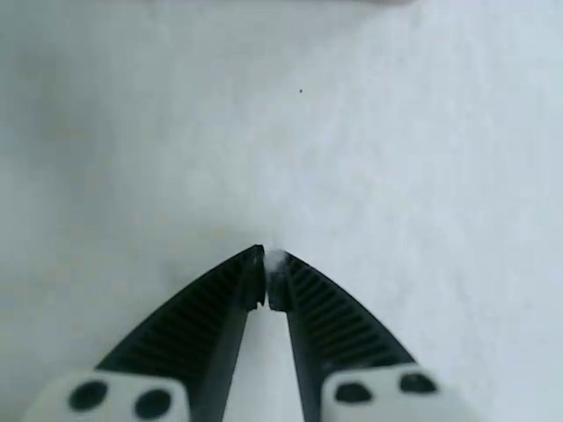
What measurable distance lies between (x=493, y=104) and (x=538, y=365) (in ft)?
0.332

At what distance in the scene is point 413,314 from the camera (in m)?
0.150

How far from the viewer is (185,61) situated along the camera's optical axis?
15.4 cm

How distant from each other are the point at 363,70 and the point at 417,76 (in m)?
0.021

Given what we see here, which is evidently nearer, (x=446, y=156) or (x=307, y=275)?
(x=307, y=275)

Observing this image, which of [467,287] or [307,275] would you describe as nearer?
[307,275]

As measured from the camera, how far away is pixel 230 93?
0.154 m

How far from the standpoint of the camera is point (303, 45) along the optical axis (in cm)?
15.6

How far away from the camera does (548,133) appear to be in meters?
0.157

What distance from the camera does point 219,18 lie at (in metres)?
0.156

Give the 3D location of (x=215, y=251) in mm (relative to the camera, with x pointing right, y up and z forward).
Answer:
(-23, -18, 149)

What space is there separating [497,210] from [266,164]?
0.297ft

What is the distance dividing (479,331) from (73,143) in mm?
168

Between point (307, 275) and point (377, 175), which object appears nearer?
point (307, 275)

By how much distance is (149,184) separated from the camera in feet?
0.494

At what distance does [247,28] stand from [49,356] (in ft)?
0.468

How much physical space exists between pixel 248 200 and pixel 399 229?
0.059 metres

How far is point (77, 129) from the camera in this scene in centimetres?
15.1

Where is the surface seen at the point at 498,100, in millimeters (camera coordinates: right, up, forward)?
(87, 41, 157)

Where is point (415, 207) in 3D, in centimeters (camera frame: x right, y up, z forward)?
(5.3, -0.1, 15.3)

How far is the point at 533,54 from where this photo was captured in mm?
158
